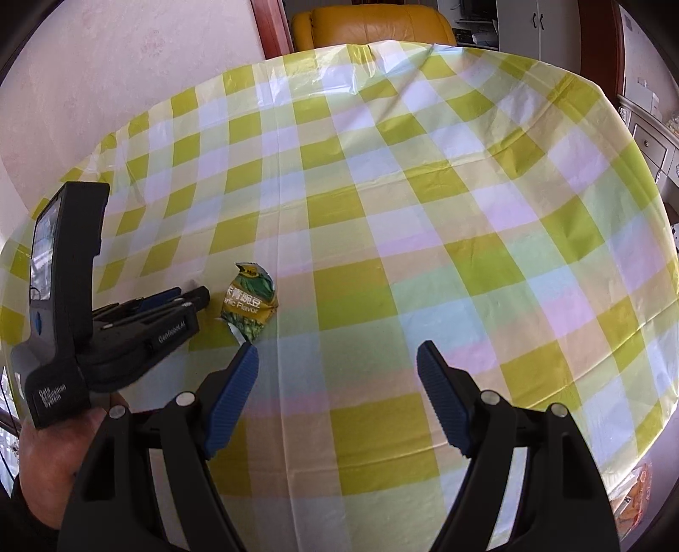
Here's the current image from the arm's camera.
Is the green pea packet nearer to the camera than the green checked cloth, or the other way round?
It looks like the green pea packet is nearer.

